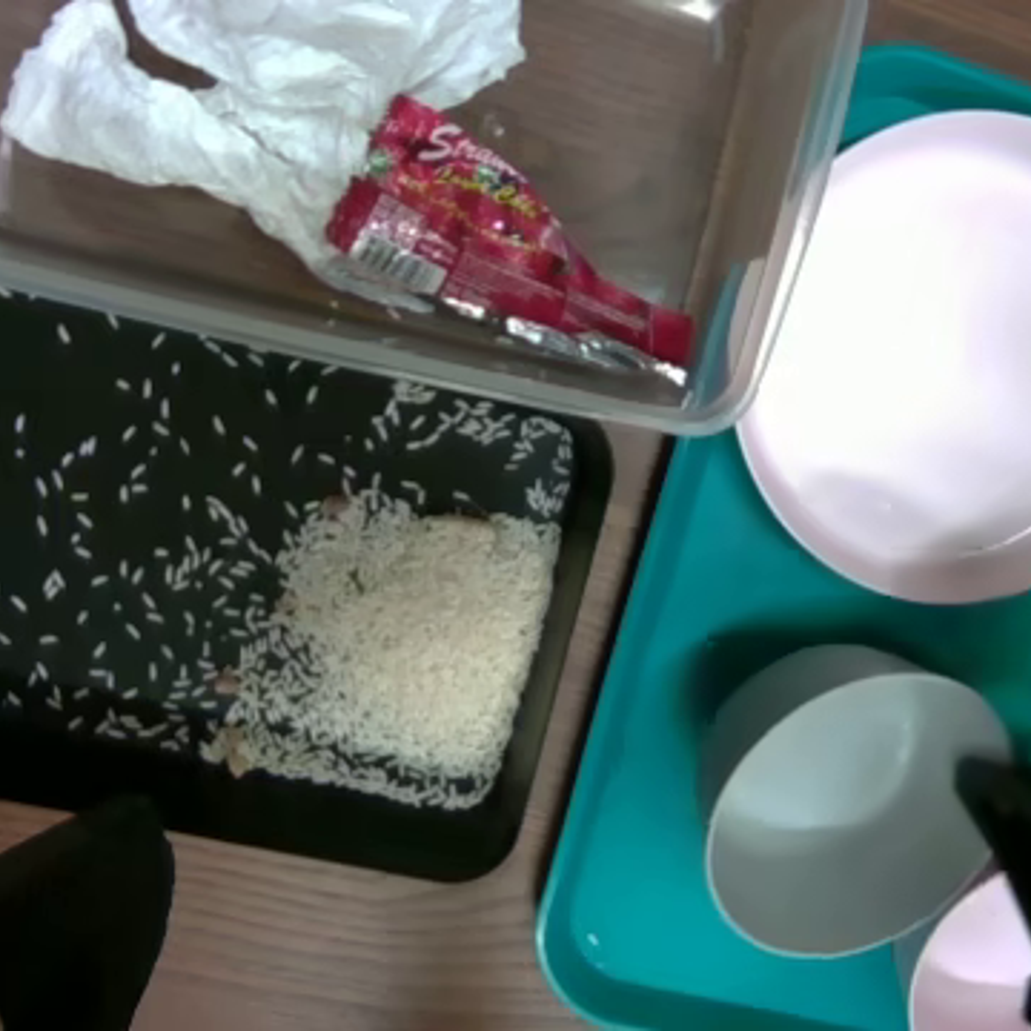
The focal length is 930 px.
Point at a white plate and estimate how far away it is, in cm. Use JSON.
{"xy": [963, 428], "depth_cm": 37.6}
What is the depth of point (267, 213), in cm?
31.7
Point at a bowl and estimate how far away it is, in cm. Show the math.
Location: (849, 849)
Opposite edges: (856, 648), (856, 949)
Size in pixels = 949 - 648 = 301 px
Physical size ~ 11.9 cm
Depth = focal length * physical size / size in pixels = 930 * 11.9 / 301 = 36.8 cm
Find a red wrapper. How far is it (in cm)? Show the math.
Location: (448, 230)
Opposite edges: (365, 175), (688, 343)
Size in pixels = sqrt((688 - 365)**2 + (343 - 175)**2) = 364 px
Physical size ~ 12.4 cm
Depth = focal length * physical size / size in pixels = 930 * 12.4 / 364 = 31.7 cm
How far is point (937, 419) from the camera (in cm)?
37.4
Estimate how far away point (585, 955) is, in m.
0.399
